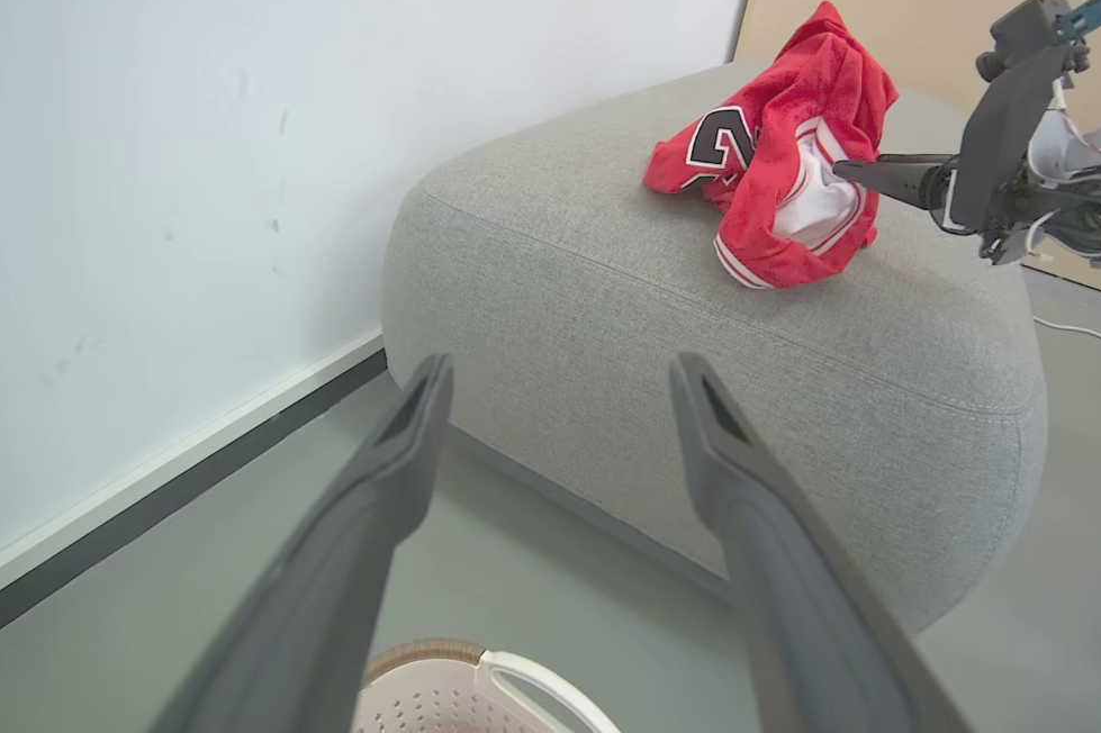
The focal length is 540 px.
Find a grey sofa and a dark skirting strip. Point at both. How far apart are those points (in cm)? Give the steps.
Grey sofa: at (849, 373), depth ~ 34.5 cm
Dark skirting strip: at (63, 553), depth ~ 44.2 cm
Difference in the image plane ~ 63.6 cm
Depth difference = 44.2 - 34.5 = 9.7 cm
Total distance = sqrt(difference in the image plane**2 + depth difference**2) = sqrt(63.6**2 + 9.7**2) = 64.3 cm
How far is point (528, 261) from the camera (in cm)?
41.9
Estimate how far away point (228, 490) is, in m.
0.55
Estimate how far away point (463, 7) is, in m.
0.59
